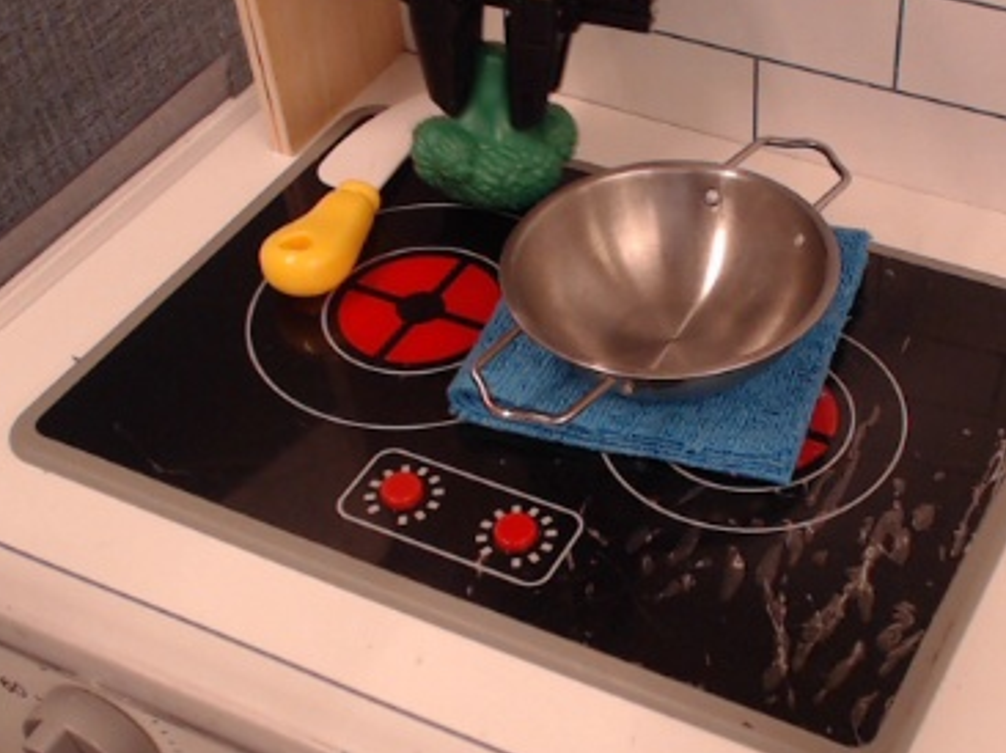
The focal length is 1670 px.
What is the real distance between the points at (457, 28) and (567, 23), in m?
0.036
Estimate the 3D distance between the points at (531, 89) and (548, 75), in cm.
0.8
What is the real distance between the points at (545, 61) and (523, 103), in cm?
1.9
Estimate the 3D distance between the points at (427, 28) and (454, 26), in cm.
0.9
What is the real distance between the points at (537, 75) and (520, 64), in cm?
0.6
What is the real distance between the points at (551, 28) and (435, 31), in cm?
3.8
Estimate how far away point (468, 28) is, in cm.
54.1
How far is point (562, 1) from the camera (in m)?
0.508
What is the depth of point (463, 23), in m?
0.534
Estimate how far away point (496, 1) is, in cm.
52.1
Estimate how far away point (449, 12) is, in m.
0.516
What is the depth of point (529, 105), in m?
0.537
